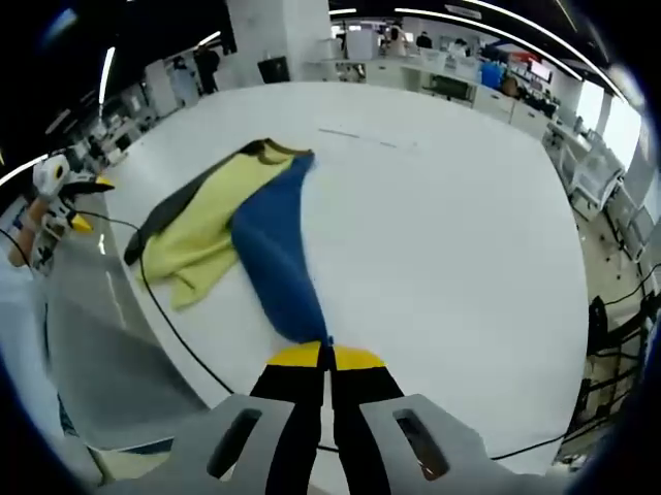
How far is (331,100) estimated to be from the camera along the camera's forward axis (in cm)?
68.6

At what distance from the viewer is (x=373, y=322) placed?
22.8 cm

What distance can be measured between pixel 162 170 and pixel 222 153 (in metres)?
0.25

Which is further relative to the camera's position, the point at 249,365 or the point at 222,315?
the point at 222,315

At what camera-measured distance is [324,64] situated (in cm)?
223.1

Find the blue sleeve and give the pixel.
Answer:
[274, 258]

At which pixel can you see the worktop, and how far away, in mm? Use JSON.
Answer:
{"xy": [454, 227], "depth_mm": 292}

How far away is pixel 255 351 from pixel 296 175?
0.30 metres

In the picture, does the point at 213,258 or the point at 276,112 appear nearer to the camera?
the point at 213,258

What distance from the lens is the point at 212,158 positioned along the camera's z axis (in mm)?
508

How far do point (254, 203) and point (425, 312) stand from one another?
0.29 m

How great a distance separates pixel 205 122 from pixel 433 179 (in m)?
0.99

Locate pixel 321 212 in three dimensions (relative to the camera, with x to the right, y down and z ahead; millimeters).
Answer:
(-8, -54, 333)

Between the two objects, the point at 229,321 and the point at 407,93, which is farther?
the point at 407,93

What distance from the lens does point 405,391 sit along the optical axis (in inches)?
7.04

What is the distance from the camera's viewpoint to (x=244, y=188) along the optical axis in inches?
15.18

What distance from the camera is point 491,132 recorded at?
50.5 centimetres

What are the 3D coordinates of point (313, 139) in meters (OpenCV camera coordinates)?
(-0.033, -0.264, 0.486)

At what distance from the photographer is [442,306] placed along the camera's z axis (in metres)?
0.23
